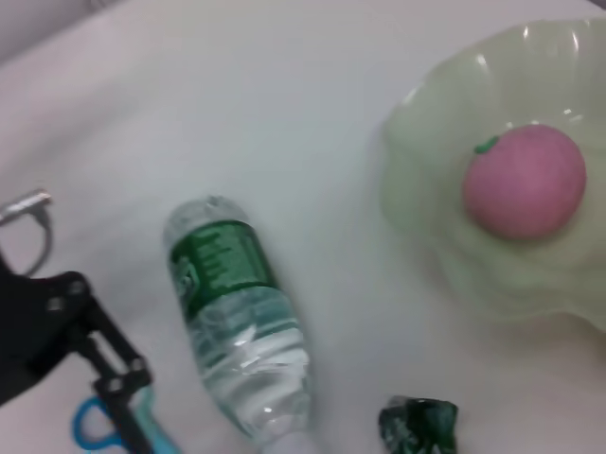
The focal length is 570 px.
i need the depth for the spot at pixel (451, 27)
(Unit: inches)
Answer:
18.6 in, roughly.
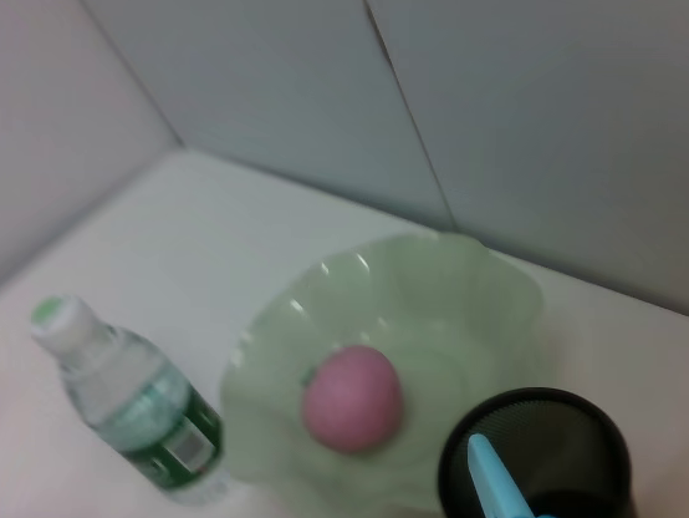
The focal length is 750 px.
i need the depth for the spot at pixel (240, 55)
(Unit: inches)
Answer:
25.1 in, roughly.
